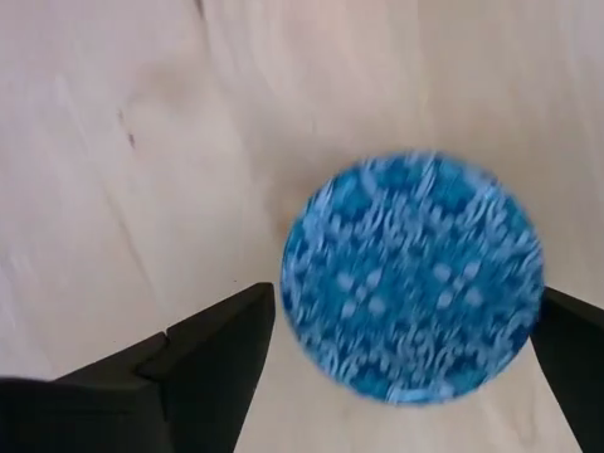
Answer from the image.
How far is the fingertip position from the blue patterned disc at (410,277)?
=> Roughly 17 millimetres
